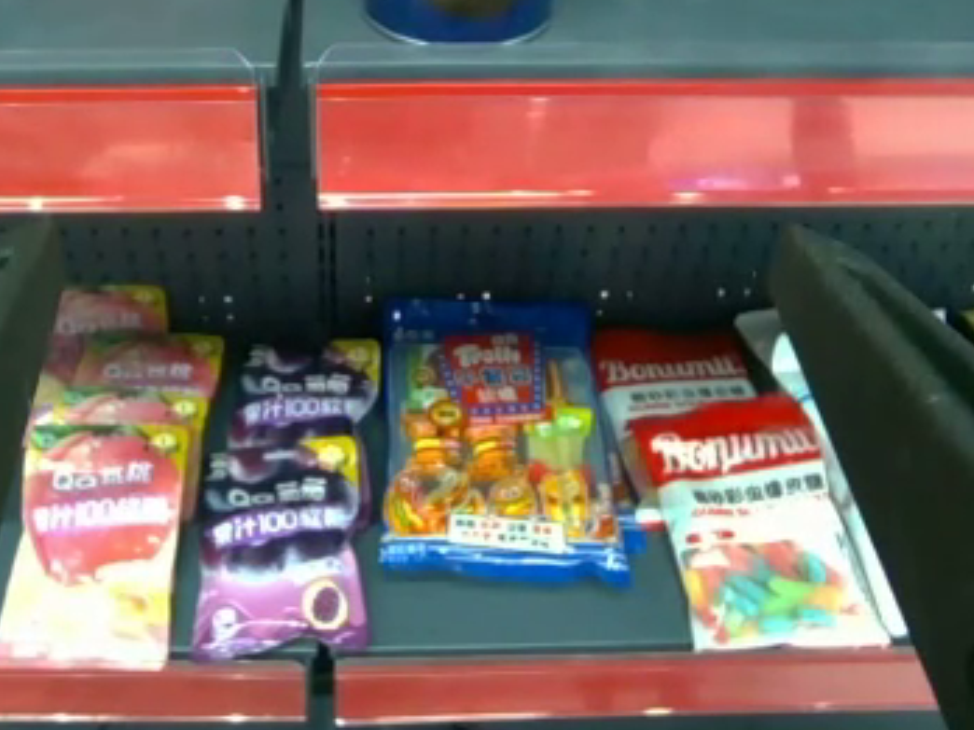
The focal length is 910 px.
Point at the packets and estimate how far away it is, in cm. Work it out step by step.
Location: (499, 460)
Opposite edges: (390, 438), (603, 443)
Size in pixels = sqrt((603 - 390)^2 + (443 - 438)^2) = 213 px
True size: about 15.1 cm
Depth = focal length * true size / size in pixels = 910 * 15.1 / 213 = 64.5 cm
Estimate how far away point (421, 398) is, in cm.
65.9
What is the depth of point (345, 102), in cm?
27.9
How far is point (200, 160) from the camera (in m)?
0.28
